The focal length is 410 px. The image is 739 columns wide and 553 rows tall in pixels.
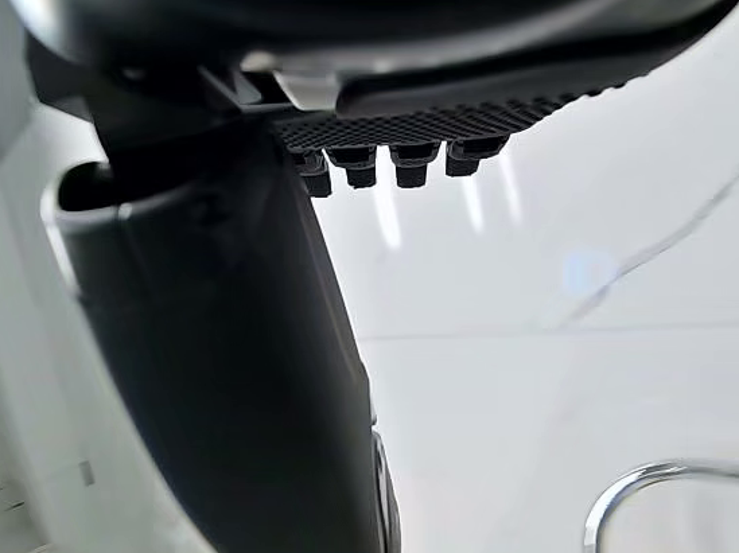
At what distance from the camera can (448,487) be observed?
27.77 inches

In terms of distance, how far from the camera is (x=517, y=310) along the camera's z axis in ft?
1.882

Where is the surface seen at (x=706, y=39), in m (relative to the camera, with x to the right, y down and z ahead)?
(0.347, -0.245, 0.399)

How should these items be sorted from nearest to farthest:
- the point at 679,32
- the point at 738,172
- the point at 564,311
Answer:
the point at 679,32, the point at 738,172, the point at 564,311

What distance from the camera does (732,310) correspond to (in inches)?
16.82

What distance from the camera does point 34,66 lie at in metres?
0.047

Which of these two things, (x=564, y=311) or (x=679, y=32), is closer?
(x=679, y=32)

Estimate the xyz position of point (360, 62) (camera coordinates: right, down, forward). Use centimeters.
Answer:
(-0.1, -2.8, 5.3)

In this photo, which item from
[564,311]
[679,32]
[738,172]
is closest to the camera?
[679,32]

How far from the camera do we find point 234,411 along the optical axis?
5.9 cm

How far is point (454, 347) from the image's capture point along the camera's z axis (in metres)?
0.647

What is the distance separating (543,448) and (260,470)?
24.86 inches

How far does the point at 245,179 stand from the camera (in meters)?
0.054

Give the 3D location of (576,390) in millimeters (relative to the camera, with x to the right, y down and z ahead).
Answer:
(281, 155, 544)

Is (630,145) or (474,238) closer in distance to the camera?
(630,145)

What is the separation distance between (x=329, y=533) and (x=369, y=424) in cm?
1.9

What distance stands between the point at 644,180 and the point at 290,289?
52.5cm

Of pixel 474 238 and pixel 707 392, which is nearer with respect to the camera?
pixel 707 392

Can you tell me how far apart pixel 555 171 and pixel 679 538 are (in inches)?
19.28

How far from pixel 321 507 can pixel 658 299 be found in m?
0.530

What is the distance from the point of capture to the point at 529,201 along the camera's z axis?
536mm

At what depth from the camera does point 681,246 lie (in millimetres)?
445
